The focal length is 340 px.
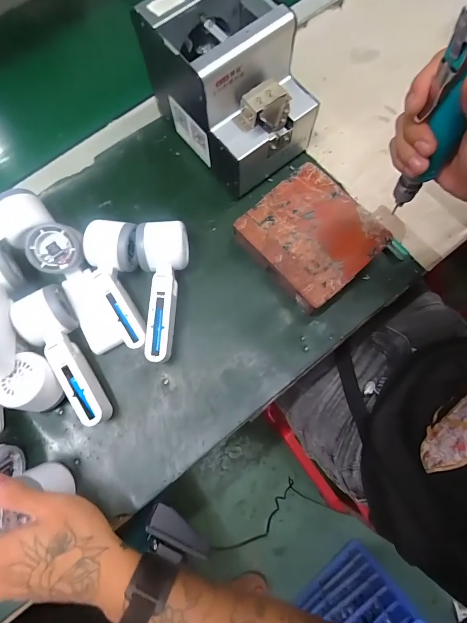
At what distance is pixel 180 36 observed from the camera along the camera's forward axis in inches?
14.77

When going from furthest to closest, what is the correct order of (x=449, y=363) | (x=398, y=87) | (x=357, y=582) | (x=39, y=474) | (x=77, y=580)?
(x=357, y=582) → (x=398, y=87) → (x=449, y=363) → (x=39, y=474) → (x=77, y=580)

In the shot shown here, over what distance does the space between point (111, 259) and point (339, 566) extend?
0.97m

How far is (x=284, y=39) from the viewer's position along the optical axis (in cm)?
35.9

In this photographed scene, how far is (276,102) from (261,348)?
0.28m

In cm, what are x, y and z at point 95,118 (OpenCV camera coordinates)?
(-35.7, -49.9, 88.5)

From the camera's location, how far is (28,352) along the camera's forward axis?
37.5cm

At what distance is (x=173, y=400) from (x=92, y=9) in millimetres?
726

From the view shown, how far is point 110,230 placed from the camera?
409 millimetres

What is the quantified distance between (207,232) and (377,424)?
1.106 ft

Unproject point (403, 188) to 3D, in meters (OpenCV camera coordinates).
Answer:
(0.171, -0.123, 0.342)

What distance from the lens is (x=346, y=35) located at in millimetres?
529

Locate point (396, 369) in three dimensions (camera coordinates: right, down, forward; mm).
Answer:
(224, 80, 471)

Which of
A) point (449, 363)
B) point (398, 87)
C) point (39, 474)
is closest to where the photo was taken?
point (39, 474)

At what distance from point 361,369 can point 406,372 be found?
0.07m

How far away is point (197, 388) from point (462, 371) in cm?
30.2

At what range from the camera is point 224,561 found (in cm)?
91.3

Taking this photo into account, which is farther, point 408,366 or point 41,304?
point 408,366

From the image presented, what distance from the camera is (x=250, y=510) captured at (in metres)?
1.00

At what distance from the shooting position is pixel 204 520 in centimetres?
97.8

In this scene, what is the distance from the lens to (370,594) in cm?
73.6

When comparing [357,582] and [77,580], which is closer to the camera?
[77,580]

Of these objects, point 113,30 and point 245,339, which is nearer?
point 245,339
